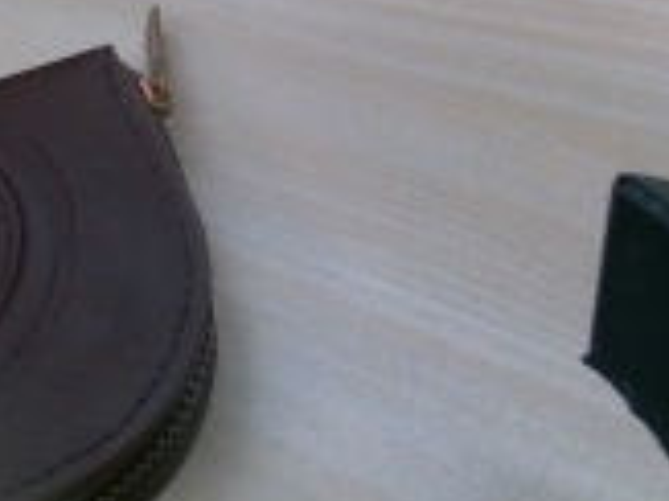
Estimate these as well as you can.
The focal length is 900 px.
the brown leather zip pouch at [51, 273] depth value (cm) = 14.2
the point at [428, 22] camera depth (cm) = 19.5
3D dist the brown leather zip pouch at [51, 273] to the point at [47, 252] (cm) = 0.4
